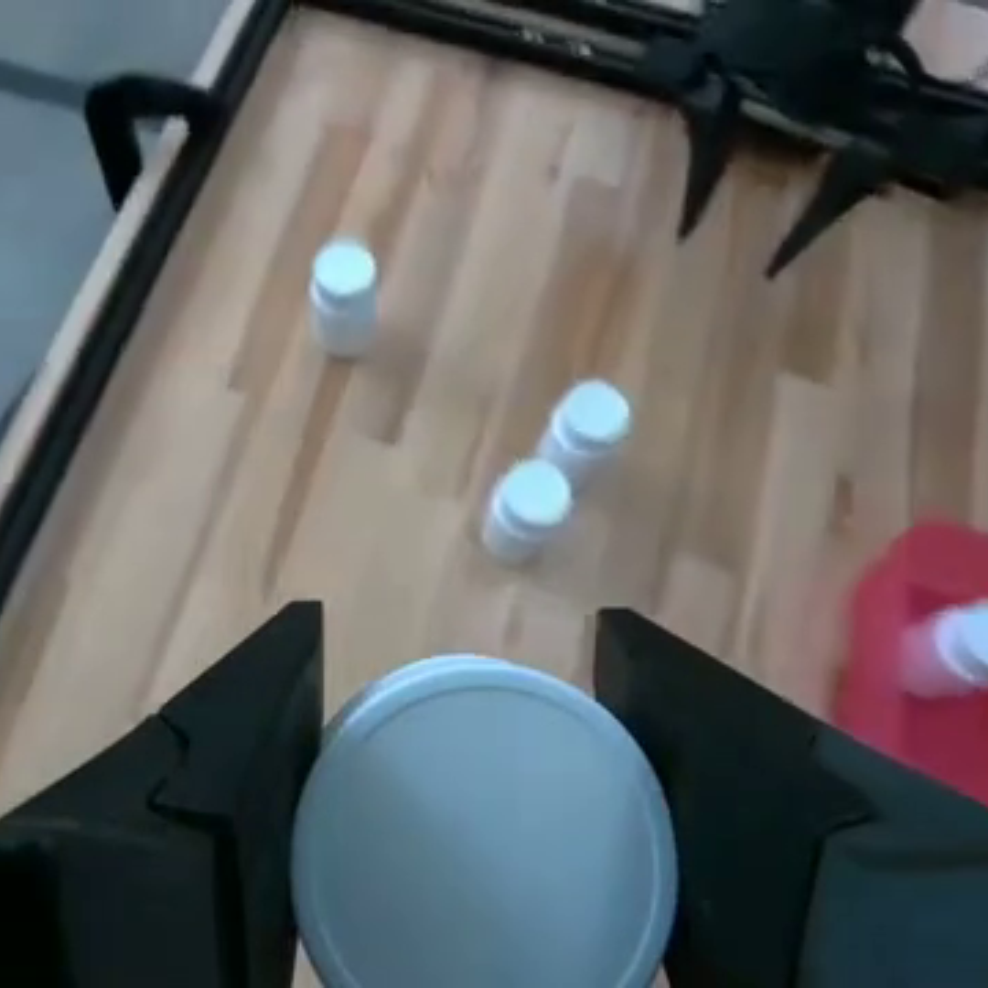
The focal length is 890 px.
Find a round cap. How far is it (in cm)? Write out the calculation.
Location: (481, 852)
Opposite edges: (295, 821), (668, 821)
Size in pixels = 668 - 295 = 373 px
Actual size: about 3.4 cm
Distance = focal length * actual size / size in pixels = 890 * 3.4 / 373 = 8.1 cm
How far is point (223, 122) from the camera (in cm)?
62.0
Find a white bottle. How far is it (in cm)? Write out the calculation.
Location: (531, 498)
Opposite edges: (494, 485), (550, 534)
Size in pixels = sqrt((550 - 494)^2 + (534 - 485)^2) = 74 px
Actual size: about 3.9 cm
Distance = focal length * actual size / size in pixels = 890 * 3.9 / 74 = 46.9 cm
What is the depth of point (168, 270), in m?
0.587
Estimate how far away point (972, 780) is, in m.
0.491
